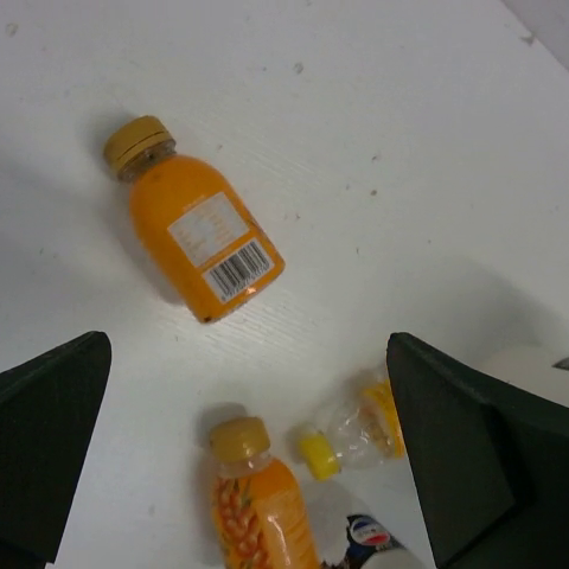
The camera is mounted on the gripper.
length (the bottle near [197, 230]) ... 11.8 cm
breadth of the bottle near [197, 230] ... 5.8 cm
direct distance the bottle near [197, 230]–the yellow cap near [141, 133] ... 6.5 cm
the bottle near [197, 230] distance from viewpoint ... 24.8 cm
